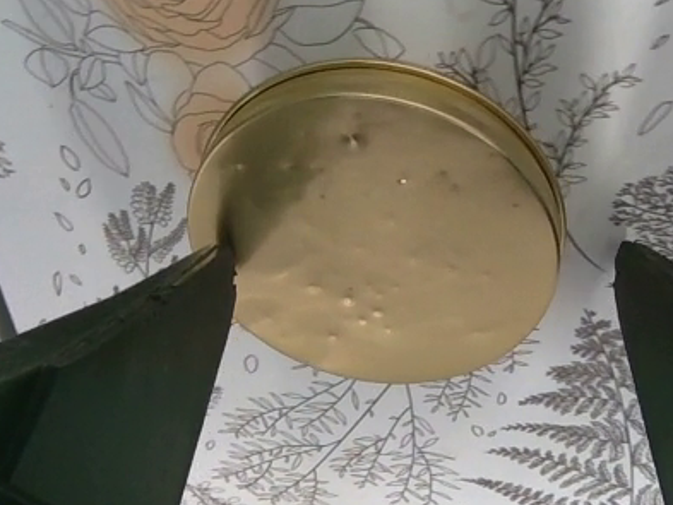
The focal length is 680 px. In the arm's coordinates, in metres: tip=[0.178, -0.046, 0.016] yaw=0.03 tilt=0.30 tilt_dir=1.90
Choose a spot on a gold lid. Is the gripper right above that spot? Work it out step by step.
Gold lid: at (386, 209)
Going straight down, the gripper lands at: (424, 253)
Error right in the picture ≈ -0.007 m
Error up in the picture ≈ 0.016 m
Picture right, in the arm's axes = (cos(yaw), sin(yaw)) = (cos(0.03), sin(0.03)) = (1.000, 0.030)
Picture up, in the arm's axes = (-sin(yaw), cos(yaw)) = (-0.030, 1.000)
Move = error right × picture right + error up × picture up = -0.007 × (1.000, 0.030) + 0.016 × (-0.030, 1.000) = (-0.007, 0.016) m
New position = tip + move = (0.178, -0.046) + (-0.007, 0.016) = (0.171, -0.030) m
Distance to move = √((-0.007)² + 0.016²) = 0.017 m
Lined up (within 0.02 m)? 0.017 < 0.02, so yes
